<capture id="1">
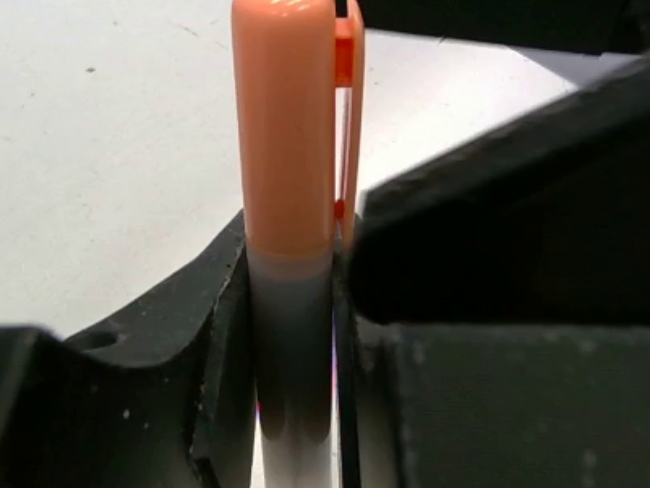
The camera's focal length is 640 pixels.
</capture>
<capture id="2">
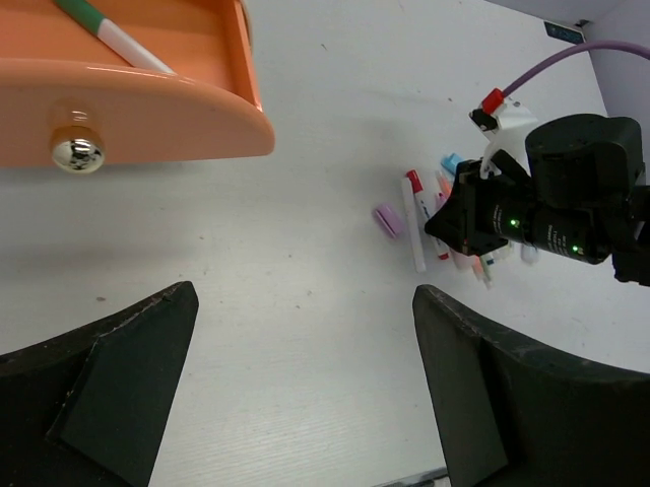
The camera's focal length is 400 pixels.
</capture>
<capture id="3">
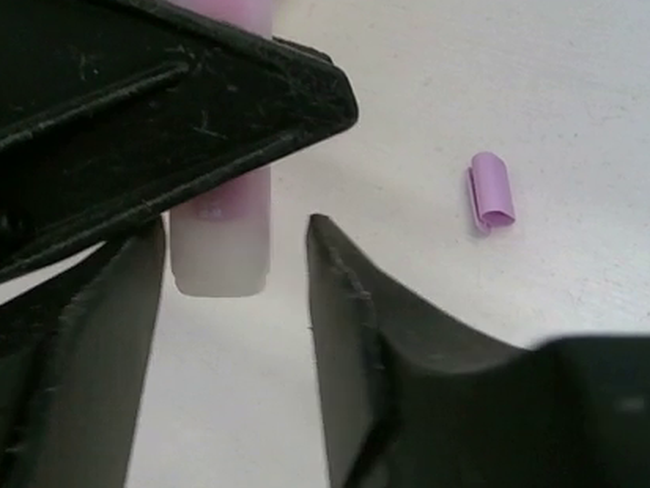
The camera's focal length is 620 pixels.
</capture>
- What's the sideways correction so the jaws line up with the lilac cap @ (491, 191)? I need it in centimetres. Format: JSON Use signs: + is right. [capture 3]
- {"right_cm": 13}
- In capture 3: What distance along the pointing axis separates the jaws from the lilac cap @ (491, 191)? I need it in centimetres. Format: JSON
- {"result_cm": 12}
